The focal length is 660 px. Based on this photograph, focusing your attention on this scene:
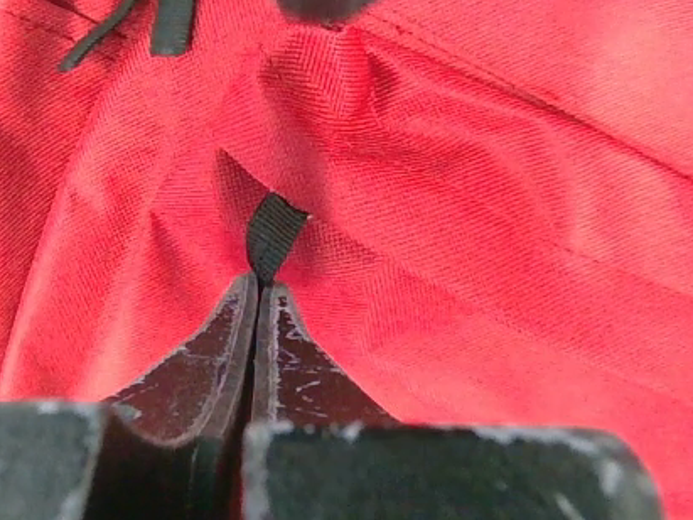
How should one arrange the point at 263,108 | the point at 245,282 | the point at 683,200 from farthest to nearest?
the point at 683,200, the point at 263,108, the point at 245,282

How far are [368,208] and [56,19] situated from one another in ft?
0.308

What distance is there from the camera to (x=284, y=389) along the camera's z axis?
0.086 m

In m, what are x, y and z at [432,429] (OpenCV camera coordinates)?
(0.004, 0.009, 0.035)

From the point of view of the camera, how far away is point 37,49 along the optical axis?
159 mm

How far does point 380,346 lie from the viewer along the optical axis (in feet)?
0.663

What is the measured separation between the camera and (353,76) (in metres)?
0.162

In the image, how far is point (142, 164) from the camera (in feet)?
0.564

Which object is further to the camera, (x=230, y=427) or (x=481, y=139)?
(x=481, y=139)

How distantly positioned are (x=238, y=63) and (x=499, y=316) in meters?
0.097

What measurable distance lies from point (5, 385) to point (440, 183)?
0.129 m

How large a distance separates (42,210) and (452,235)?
10.9 centimetres

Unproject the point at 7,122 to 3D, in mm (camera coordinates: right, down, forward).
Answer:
(-86, -35, 159)

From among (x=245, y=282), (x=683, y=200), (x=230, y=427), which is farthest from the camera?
(x=683, y=200)

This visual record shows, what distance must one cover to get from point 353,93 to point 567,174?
0.199 ft

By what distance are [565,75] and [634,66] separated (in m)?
0.018

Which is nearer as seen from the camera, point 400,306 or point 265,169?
point 265,169

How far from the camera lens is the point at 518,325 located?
0.185 metres

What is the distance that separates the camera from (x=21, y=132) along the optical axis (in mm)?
162

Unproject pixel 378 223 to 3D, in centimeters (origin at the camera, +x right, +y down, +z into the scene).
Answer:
(0.8, -0.9, 17.1)

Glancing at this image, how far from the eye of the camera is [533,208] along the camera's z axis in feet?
0.587

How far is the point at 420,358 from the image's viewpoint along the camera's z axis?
204 millimetres

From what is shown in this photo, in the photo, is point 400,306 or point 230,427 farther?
point 400,306
